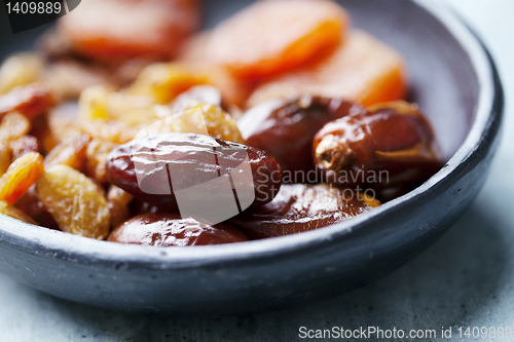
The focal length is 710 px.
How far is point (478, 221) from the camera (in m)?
0.183
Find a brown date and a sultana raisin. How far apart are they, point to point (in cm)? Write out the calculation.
Brown date: at (195, 175), depth ~ 14.5 cm
Sultana raisin: at (197, 123), depth ~ 15.5 cm
Offset across the image ~ 1.1 cm
Depth offset = 15.5 - 14.5 = 1.0 cm
Total distance = sqrt(offset across the image**2 + depth offset**2) = sqrt(1.1**2 + 1.0**2) = 1.5 cm
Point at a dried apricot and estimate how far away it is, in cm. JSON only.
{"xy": [343, 74], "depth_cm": 21.3}
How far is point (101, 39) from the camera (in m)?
0.241
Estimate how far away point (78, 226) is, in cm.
15.6
